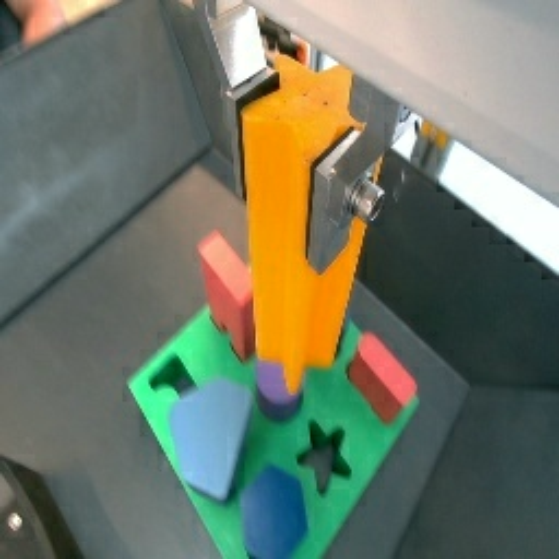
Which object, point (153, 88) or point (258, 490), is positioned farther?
point (153, 88)

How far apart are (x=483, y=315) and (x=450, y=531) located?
176 mm

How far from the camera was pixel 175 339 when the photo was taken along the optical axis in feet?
1.30

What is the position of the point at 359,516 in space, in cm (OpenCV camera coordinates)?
(9.4, 19.5, 37.0)

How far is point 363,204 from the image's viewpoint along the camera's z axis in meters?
0.11

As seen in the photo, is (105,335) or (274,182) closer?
(274,182)

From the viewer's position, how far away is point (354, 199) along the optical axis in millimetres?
113

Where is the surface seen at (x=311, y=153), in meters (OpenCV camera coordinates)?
(0.013, -0.033, 0.119)

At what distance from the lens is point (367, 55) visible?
7.2 centimetres

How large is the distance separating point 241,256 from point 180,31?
29.4 cm

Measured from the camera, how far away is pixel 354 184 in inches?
4.37

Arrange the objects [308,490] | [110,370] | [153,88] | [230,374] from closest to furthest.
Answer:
[308,490], [230,374], [110,370], [153,88]

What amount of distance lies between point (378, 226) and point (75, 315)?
1.369 feet

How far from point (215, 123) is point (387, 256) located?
0.33 m

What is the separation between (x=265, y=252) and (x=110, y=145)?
455 mm

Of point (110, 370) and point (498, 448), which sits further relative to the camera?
point (110, 370)

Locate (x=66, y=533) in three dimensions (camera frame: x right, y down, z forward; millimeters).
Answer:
(-211, 195, 344)

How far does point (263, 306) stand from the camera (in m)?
0.19

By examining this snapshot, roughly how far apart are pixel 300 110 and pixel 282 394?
0.769ft

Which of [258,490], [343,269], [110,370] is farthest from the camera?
[110,370]

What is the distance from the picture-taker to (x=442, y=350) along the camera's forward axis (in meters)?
0.44

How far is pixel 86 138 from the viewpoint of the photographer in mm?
500

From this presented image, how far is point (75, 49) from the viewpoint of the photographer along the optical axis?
488 mm
